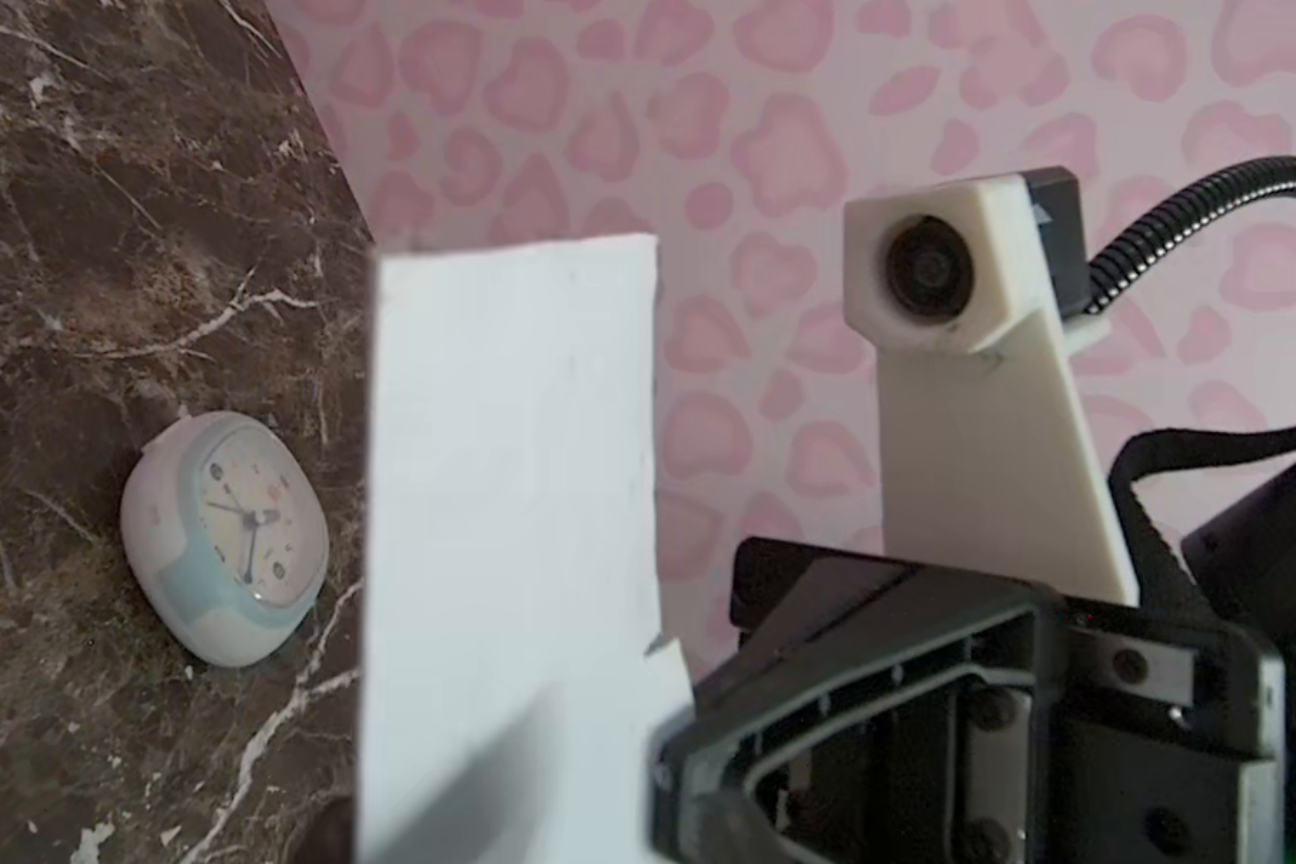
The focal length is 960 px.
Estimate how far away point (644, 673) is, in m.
0.135
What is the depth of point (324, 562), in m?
0.458
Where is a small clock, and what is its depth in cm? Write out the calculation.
Pixel: (221, 509)
Opposite edges: (162, 433), (287, 633)
Size in the image = sqrt((287 - 162)**2 + (633 - 433)**2) = 236 px
True size ~ 9.7 cm
Depth = focal length * true size / size in the image = 960 * 9.7 / 236 = 39.5 cm
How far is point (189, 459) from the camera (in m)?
0.411
